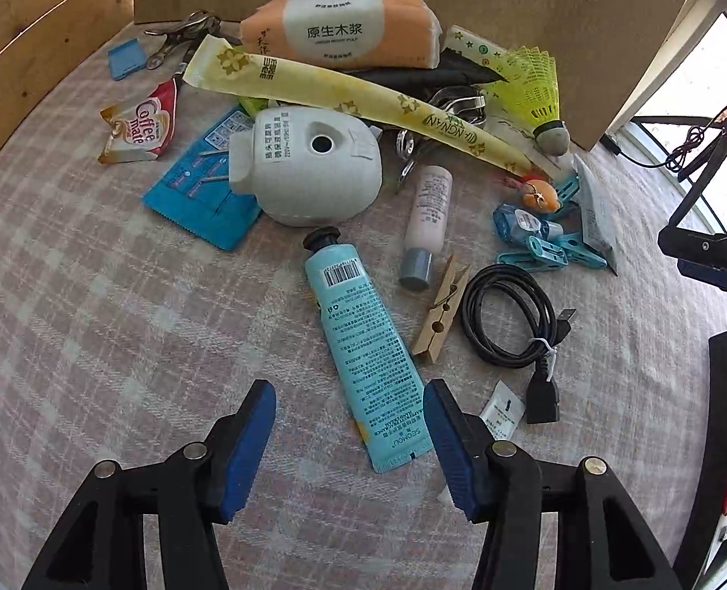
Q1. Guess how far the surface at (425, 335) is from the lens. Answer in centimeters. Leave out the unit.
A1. 14.4

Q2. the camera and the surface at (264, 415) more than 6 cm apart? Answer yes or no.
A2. yes

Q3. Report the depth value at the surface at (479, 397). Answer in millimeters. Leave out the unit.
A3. 151

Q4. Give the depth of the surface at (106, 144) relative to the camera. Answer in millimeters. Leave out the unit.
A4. 141

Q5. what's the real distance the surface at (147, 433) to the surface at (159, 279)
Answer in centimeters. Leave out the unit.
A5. 7.5

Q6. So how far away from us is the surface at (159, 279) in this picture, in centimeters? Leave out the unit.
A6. 13.8

